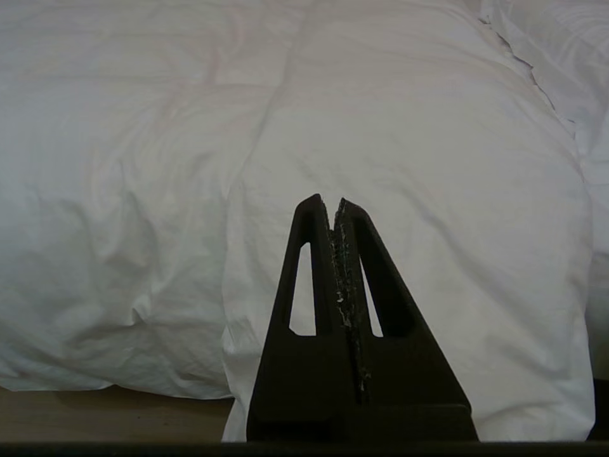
(1) is pixel <475, 329> behind pixel <173, 298> depth-wise
Answer yes or no.
Solution: No.
(2) is pixel <238, 357> behind pixel <368, 89> depth-wise
Answer yes or no.
Solution: No.
(3) How far away does pixel <21, 261> sit from the point where this was shot? I need it in m. Leave out the unit.
Solution: 0.518
(4) Range to pixel <192, 360>? I need it in m. Leave out the unit.
Solution: 0.530
(5) Could you estimate how far pixel <467, 95> is from the camera? I need it in m. Leave out the unit.
Solution: 0.490
(6) How far would I have to move to get from pixel <475, 329> to pixel <173, 298> in a straight line? I need it in m. Leave out the unit.
Solution: 0.341
(7) Tell me how far it is between pixel <192, 360> and pixel <238, 357>. I need it in m. Leave out the unit.
Solution: 0.119
